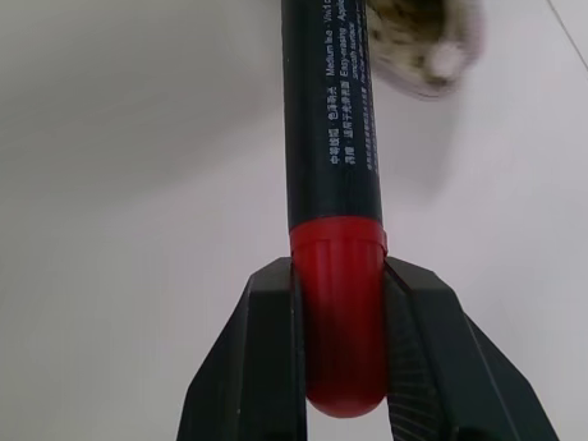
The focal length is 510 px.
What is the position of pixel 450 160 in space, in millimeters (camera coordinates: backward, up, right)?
(-207, 25, 64)

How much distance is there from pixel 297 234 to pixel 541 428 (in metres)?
0.049

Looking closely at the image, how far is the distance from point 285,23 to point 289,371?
0.071 meters

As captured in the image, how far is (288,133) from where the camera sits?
3.87 inches

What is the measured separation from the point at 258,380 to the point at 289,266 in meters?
0.030

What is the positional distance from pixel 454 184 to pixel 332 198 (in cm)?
13.0

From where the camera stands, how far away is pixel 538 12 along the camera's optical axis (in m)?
0.259

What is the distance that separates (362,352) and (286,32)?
0.064 metres

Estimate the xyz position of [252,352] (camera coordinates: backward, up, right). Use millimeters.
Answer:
(-66, -17, -5)

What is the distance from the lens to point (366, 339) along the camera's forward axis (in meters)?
0.084

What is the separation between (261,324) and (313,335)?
17mm

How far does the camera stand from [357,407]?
82 millimetres

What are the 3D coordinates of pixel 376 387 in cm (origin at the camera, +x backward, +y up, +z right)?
(-8.3, -2.8, 1.4)

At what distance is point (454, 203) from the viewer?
0.670 ft

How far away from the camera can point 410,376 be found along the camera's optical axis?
70 mm

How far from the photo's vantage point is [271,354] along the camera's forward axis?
66mm

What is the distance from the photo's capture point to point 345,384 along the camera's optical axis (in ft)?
0.269

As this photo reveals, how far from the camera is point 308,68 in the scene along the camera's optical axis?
97 mm
